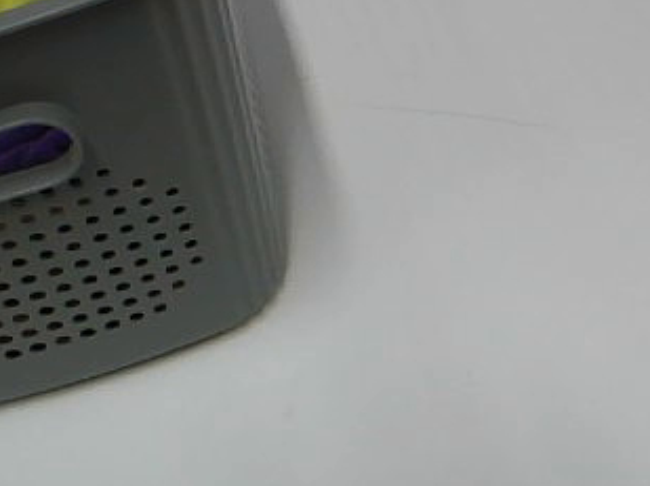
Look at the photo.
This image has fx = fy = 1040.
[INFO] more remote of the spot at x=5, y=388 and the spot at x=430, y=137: The spot at x=430, y=137
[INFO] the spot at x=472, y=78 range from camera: 53.5 centimetres
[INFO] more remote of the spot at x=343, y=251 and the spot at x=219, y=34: The spot at x=343, y=251
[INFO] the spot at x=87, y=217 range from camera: 36.6 centimetres
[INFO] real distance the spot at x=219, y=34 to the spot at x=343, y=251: 15.6 centimetres
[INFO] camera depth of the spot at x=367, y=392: 41.9 centimetres
